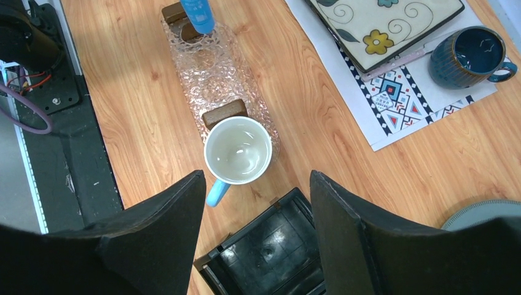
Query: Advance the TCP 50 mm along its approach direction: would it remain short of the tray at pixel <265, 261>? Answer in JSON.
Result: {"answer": false}
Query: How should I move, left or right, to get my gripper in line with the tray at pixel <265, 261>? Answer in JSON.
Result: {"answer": "right"}
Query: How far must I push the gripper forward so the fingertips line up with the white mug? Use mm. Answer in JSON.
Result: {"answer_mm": 158}
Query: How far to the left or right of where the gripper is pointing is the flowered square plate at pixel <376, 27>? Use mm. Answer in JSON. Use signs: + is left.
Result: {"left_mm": -205}
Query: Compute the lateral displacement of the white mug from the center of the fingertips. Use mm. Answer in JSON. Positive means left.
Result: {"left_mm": 23}
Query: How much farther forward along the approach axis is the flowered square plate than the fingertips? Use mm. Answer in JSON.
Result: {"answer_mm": 355}
